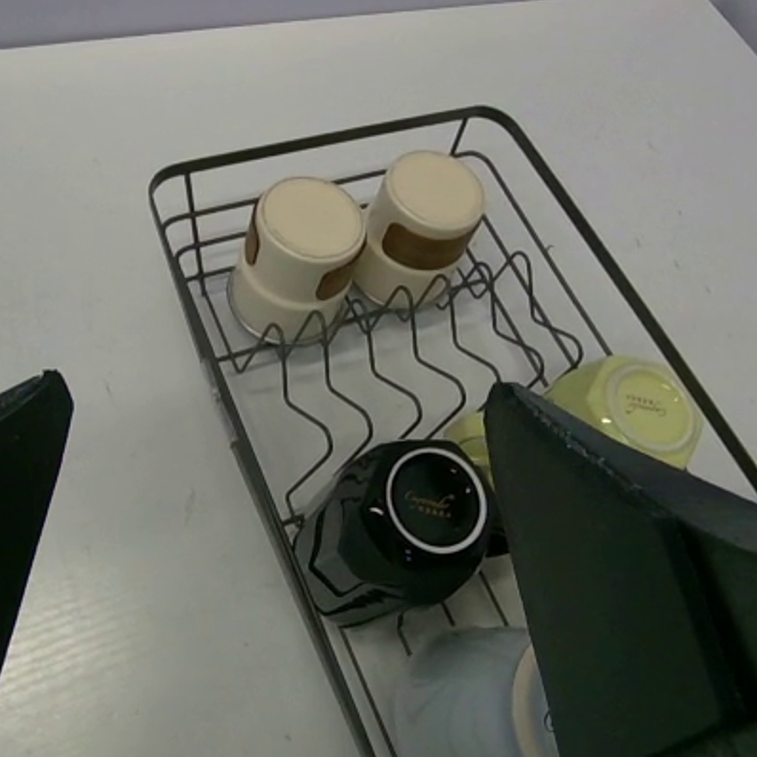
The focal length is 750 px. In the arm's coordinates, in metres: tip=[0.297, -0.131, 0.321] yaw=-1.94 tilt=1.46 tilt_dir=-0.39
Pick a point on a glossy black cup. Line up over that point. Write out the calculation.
Glossy black cup: at (392, 537)
Where the gripper would land: (188, 638)
Offset right in the picture ~ 0.077 m
Offset up in the picture ~ 0.025 m
Picture right, in the arm's axes = (cos(yaw), sin(yaw)) = (cos(-1.94), sin(-1.94)) = (-0.361, -0.933)
Picture up, in the arm's axes = (-sin(yaw), cos(yaw)) = (0.933, -0.361)
Move = offset right * picture right + offset up * picture up = 0.077 * (-0.361, -0.933) + 0.025 * (0.933, -0.361) = (-0.004, -0.081) m
New position = tip + move = (0.297, -0.131) + (-0.004, -0.081) = (0.293, -0.212) m
Length of the move = sqrt((-0.004)**2 + (-0.081)**2) = 0.081 m
Already lined up (within 0.02 m)? 0.081 >= 0.02, so no
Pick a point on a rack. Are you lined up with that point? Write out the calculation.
Rack: at (392, 375)
Where the gripper would land: (188, 638)
Offset right in the picture ~ 0.122 m
Offset up in the picture ~ 0.172 m
Picture right, in the arm's axes = (cos(yaw), sin(yaw)) = (cos(-1.94), sin(-1.94)) = (-0.361, -0.933)
Picture up, in the arm's axes = (-sin(yaw), cos(yaw)) = (0.933, -0.361)
Move = offset right * picture right + offset up * picture up = 0.122 * (-0.361, -0.933) + 0.172 * (0.933, -0.361) = (0.116, -0.176) m
New position = tip + move = (0.297, -0.131) + (0.116, -0.176) = (0.413, -0.307) m
Length of the move = sqrt(0.116**2 + (-0.176)**2) = 0.211 m
Lined up (within 0.02 m)? 0.211 >= 0.02, so no
